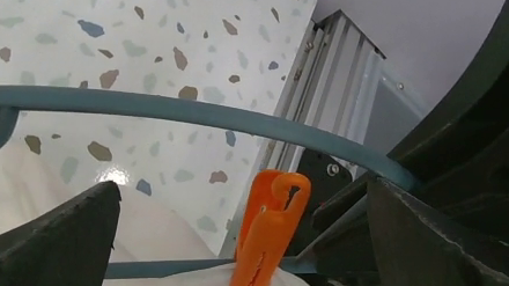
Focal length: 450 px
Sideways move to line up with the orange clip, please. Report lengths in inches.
right 0.3
